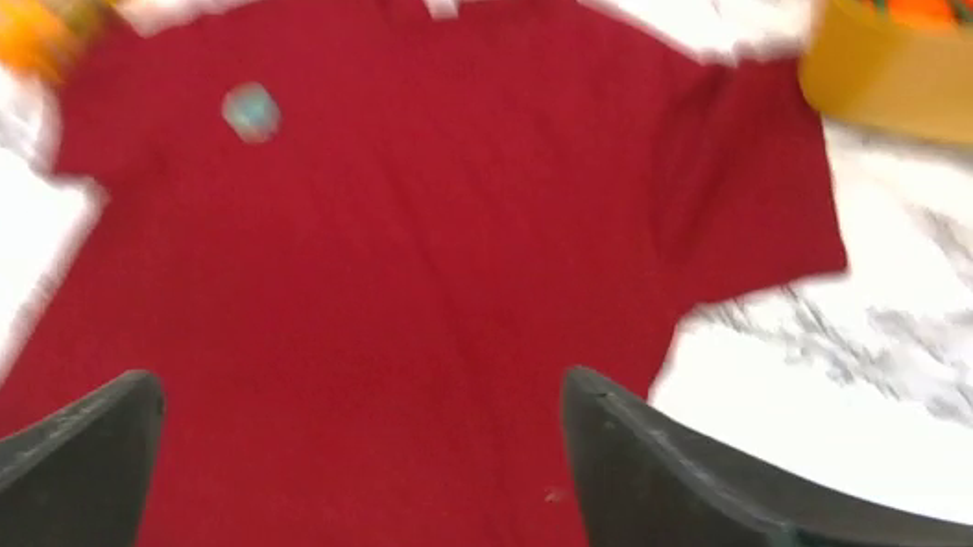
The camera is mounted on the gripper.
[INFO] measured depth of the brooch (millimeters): 627
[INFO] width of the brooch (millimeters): 43
